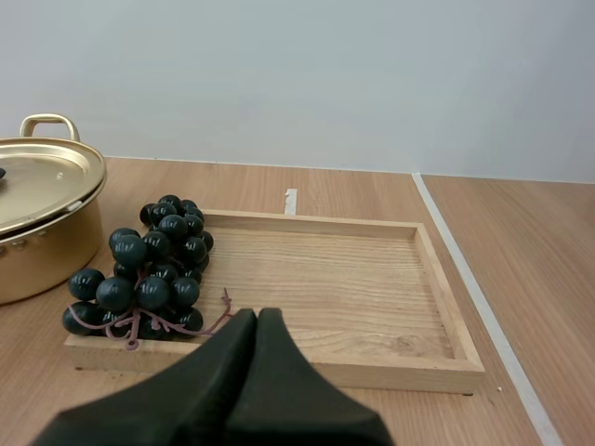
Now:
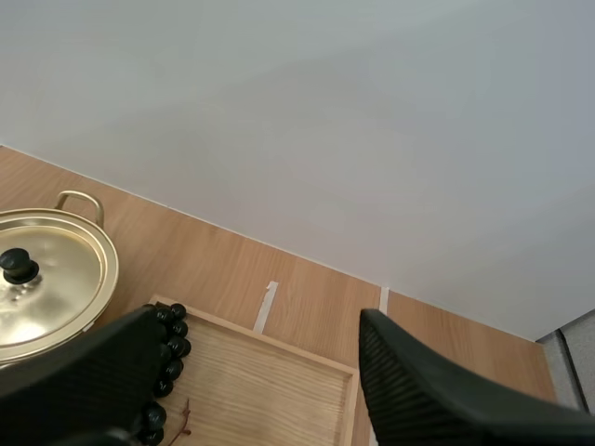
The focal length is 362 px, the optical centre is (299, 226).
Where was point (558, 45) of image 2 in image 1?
out of view
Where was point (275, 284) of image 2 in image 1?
[294, 190]
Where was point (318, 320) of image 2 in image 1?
[354, 207]
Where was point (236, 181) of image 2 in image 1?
[218, 88]
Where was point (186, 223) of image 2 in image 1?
[179, 166]
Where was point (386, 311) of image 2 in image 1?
[427, 191]
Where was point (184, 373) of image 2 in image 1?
[213, 268]
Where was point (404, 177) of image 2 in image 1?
[390, 0]
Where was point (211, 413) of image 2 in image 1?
[259, 296]
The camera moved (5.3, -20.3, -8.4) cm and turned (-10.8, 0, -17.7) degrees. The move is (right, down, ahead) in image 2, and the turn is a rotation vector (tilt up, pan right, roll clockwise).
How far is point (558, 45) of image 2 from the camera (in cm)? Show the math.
In image 1: out of view, so can't triangulate
Depth ~ 28.9 cm
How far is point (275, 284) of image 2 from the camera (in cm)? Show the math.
In image 1: (294, 190)
Lens distortion: small
With the camera's turn undone = (294, 190) rotated by (10.8, 0, 17.7) degrees = (316, 120)
Shift in y = 120 - 284 = -164 px
Pixels from centre = 120 - 226 = -106 px
Depth = (focal length * move down - pixels from centre * move ahead) / shift = (362 * (-20.3) - (-106) * (-8.4)) / (-164) = (-7348.6 - 890.4) / (-164) = -8239 / (-164) = 50.2 cm
